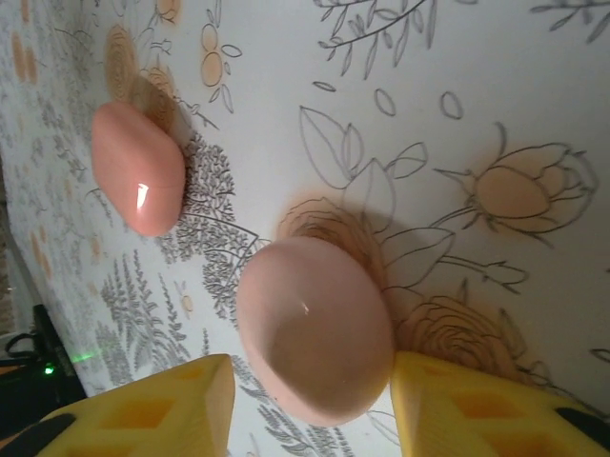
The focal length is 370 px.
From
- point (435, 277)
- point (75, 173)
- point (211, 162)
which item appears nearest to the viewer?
point (435, 277)

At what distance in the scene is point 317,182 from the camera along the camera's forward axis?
10.3 cm

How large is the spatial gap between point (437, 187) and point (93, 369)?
0.353 m

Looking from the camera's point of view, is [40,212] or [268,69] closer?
[268,69]

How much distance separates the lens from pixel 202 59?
0.428ft

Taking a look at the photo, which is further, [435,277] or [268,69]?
[268,69]

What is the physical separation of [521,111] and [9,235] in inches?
26.59

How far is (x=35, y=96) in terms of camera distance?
0.975 ft

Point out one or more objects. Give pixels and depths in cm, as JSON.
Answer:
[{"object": "pale pink disc", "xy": [315, 328], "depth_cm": 8.4}]

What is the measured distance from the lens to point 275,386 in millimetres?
95

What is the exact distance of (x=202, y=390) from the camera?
71 mm

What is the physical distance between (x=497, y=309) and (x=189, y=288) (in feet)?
0.430

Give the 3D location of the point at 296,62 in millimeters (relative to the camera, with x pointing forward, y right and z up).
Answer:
(100, -3, 45)

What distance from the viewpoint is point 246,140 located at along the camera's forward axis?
12.1 centimetres

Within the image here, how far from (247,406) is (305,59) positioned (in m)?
0.131

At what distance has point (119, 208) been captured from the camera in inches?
6.17

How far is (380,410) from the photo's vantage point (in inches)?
4.00

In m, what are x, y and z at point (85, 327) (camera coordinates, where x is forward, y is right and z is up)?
(0.319, -0.192, -0.086)
